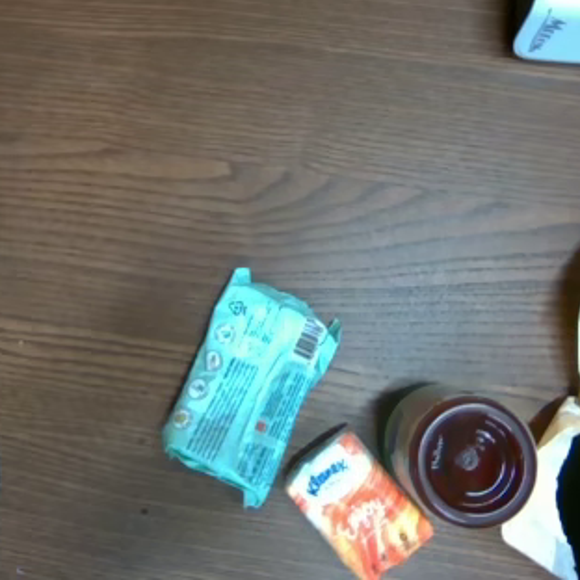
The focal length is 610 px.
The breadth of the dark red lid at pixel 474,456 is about 0.06 metres.
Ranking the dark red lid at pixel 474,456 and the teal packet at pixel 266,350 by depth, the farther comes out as the teal packet.
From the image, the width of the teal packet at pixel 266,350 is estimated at 0.07 metres.
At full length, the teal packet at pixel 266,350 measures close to 0.12 metres.
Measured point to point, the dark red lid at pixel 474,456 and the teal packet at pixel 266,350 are 0.13 metres apart.
